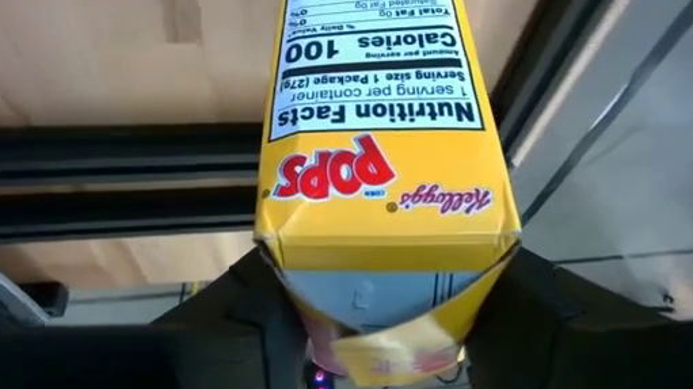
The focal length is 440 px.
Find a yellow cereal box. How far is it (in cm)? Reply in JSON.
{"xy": [389, 222], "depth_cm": 6.4}
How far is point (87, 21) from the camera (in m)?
0.165
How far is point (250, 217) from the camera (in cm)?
25.7
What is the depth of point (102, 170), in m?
0.209
